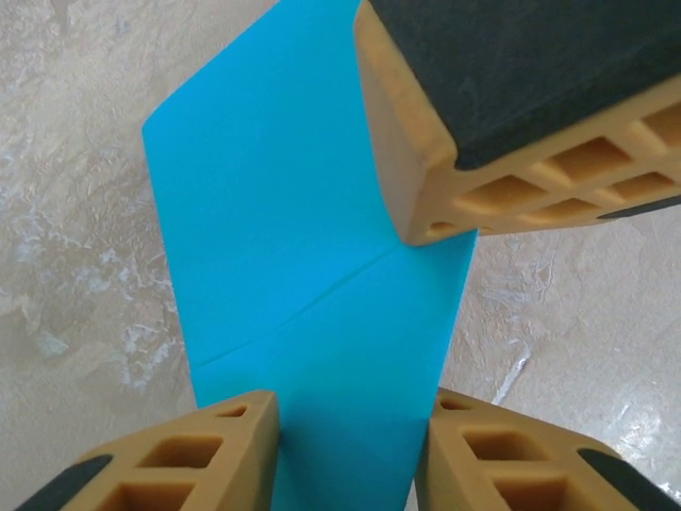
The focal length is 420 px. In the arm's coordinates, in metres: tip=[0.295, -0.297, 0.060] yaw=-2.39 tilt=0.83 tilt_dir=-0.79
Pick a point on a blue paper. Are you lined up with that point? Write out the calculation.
Blue paper: at (305, 303)
Going straight down, the gripper lands at: (339, 404)
Offset right in the image: about -0.009 m
Offset up in the image: about 0.023 m
Image right, in the arm's axes = (cos(yaw), sin(yaw)) = (cos(-2.39), sin(-2.39)) = (-0.731, -0.683)
Image up, in the arm's axes = (-sin(yaw), cos(yaw)) = (0.683, -0.731)
Move = offset right * image right + offset up * image up = -0.009 * (-0.731, -0.683) + 0.023 * (0.683, -0.731) = (0.022, -0.011) m
Target = tip + move = (0.295, -0.297) + (0.022, -0.011) = (0.317, -0.308) m
Distance to move = sqrt(0.022^2 + (-0.011)^2) = 0.025 m
Lined up (within 0.02 m)? 0.025 >= 0.02, so no
